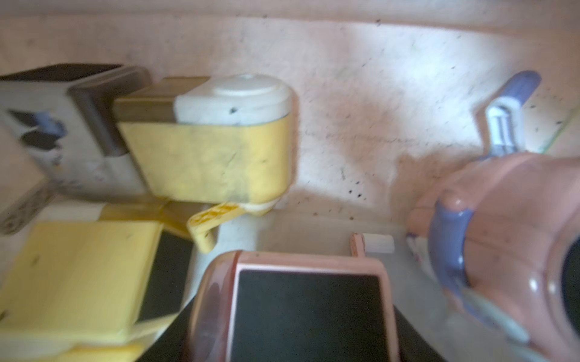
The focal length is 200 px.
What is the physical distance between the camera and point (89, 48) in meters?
0.126

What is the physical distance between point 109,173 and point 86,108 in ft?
0.118

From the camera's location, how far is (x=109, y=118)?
0.103 m

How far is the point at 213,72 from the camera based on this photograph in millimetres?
127

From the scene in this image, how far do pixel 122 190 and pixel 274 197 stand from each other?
92mm

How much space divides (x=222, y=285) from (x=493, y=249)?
0.098 m

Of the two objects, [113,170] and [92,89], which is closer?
[92,89]

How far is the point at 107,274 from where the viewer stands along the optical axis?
3.83 inches

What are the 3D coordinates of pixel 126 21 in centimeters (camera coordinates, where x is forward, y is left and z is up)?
(11.9, 9.5, 8.6)

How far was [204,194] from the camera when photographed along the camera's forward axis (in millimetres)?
122

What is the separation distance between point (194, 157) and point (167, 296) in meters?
0.074

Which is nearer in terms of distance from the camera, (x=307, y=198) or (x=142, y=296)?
(x=142, y=296)

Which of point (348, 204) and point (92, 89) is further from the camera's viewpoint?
point (348, 204)

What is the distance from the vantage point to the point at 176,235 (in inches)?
4.80

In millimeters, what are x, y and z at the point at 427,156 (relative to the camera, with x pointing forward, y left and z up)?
(137, -95, 14)

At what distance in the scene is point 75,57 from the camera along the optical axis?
0.421 feet

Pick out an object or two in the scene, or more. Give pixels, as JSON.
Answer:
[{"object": "pink sharpener", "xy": [308, 300]}]

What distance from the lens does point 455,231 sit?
8.9cm
